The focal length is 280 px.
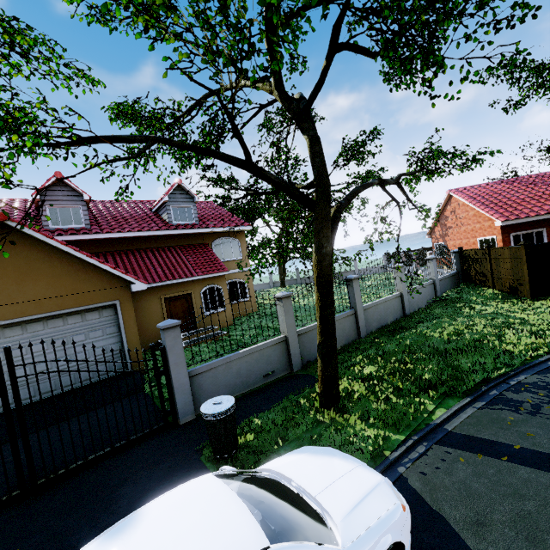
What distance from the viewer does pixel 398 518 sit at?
2902mm

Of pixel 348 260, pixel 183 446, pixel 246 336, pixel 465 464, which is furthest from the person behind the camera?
pixel 348 260

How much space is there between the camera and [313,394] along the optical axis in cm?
688

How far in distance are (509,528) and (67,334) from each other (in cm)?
1116

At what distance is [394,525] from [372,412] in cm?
315

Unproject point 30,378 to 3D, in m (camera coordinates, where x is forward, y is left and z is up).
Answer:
(8.34, 7.41, -3.14)

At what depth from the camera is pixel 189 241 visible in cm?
1766

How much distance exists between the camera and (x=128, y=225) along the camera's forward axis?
15797 millimetres

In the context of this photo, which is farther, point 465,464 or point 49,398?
point 49,398

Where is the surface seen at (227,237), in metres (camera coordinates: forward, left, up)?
(19.30, 3.35, 2.62)

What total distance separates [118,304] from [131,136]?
571cm

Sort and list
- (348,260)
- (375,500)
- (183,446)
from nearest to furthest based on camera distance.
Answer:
(375,500) < (183,446) < (348,260)

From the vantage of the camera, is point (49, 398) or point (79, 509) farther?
point (49, 398)

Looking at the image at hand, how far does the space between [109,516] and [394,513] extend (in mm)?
4259

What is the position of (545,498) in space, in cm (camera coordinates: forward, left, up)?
(359, -353, -291)

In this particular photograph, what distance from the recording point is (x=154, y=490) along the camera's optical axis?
4.68m

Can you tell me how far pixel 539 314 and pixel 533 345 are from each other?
11.8 feet

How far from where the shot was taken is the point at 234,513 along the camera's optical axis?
251 centimetres

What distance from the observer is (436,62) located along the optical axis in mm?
5887

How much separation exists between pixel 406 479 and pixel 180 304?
13086 millimetres

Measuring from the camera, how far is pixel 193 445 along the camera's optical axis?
5727 millimetres

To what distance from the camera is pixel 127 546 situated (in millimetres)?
2303

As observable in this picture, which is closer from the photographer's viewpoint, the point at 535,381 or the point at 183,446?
the point at 183,446
